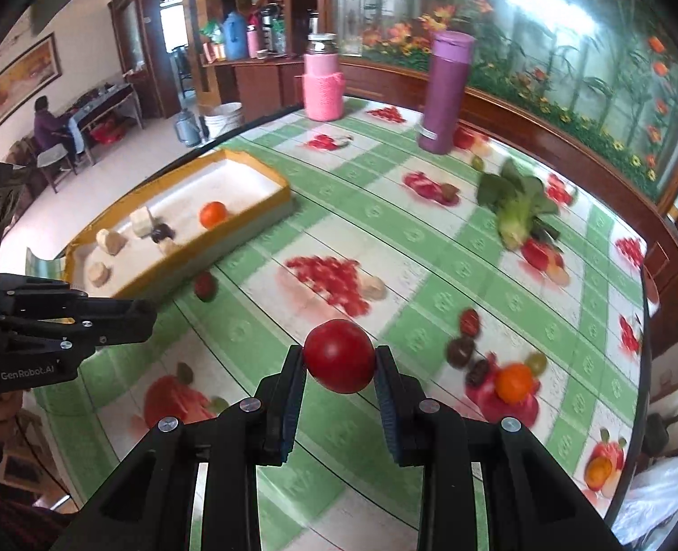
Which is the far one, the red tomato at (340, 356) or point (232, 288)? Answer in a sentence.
Point (232, 288) is the more distant one.
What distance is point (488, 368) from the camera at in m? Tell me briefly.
Somewhere near 0.195 m.
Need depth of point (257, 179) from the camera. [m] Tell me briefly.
Around 0.340 m.
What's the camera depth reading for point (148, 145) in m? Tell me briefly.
Roughly 2.194 m from the viewpoint.
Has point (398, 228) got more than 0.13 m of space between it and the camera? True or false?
True.
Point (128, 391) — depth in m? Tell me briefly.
Somewhere near 0.183 m.
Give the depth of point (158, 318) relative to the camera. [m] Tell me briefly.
Close to 0.231 m.
